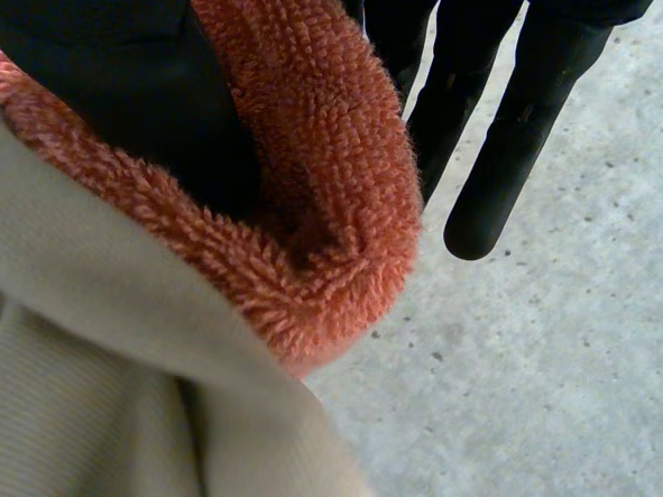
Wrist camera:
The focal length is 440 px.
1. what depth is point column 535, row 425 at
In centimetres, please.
I'd estimate 49.4 cm.
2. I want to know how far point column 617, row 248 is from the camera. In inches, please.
About 20.3 in.
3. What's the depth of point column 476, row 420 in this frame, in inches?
It's about 19.3 in away.
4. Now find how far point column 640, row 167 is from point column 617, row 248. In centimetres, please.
About 10.4 cm, straight-line.
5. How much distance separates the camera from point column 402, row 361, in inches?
Roughly 19.3 in.
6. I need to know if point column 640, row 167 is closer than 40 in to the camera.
Yes
